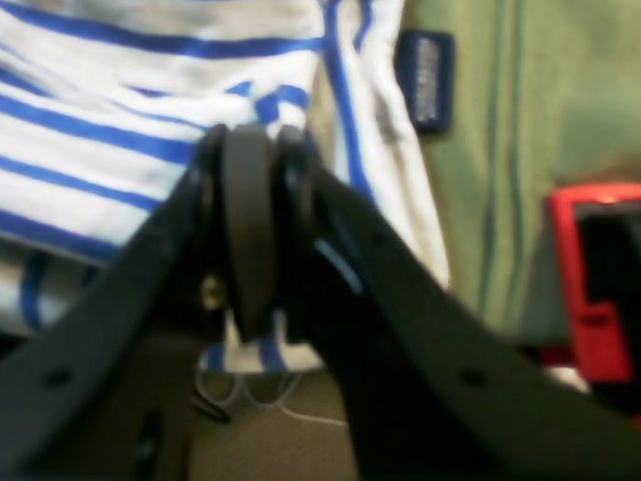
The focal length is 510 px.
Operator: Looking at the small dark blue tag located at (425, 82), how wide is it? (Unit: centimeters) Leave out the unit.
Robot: 1.8
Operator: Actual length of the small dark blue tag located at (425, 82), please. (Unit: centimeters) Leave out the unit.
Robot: 3.4
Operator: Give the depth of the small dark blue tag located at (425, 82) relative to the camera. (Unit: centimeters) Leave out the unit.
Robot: 16.4
